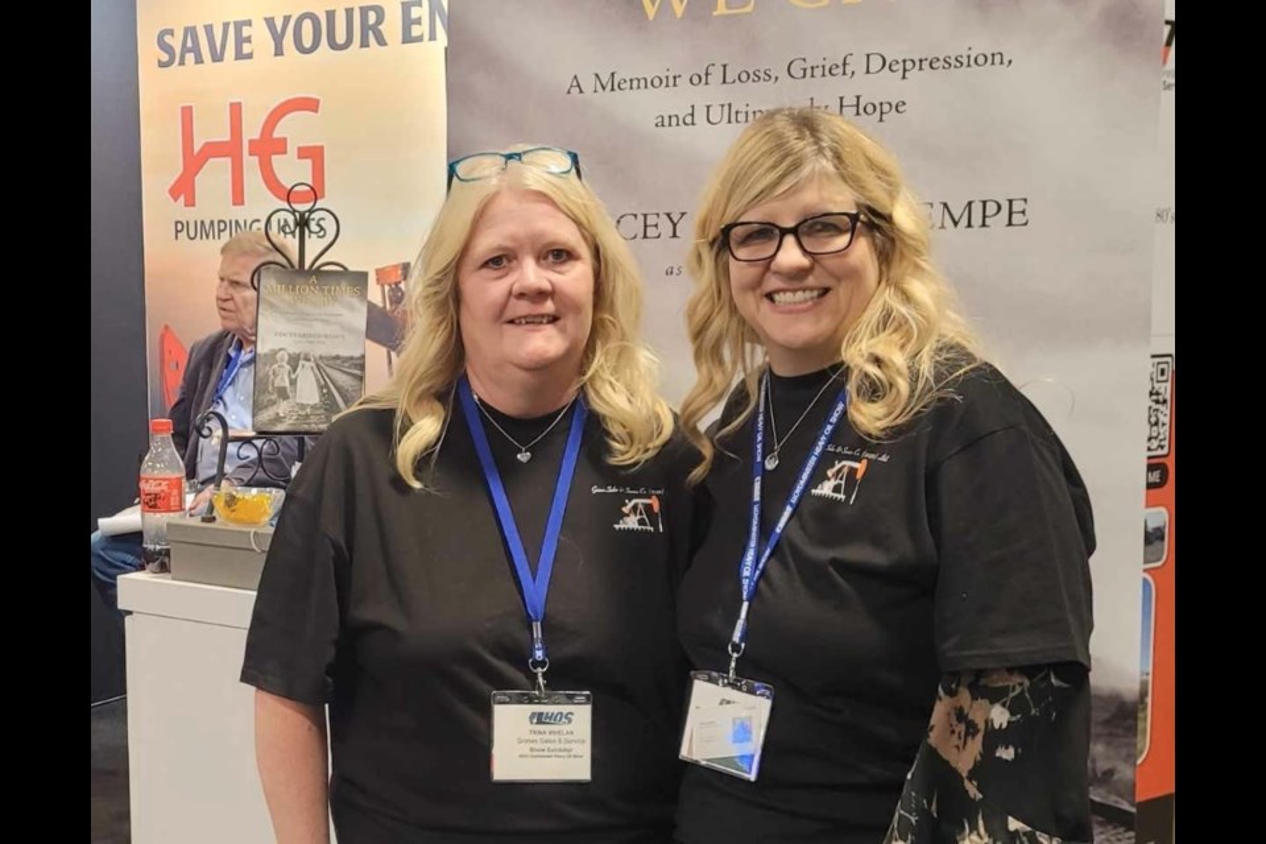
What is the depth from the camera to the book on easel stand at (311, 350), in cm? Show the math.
Opposite edges: (313, 270), (307, 434)
Actual size parallel to the image plane ≈ 38.4 cm
Size in the image = √((313 - 307)² + (434 - 270)²) = 164 px
Focal length ≈ 1060 px
Distance from the camera = focal length × actual size / size in the image = 1060 × 38.4 / 164 = 248.2 cm
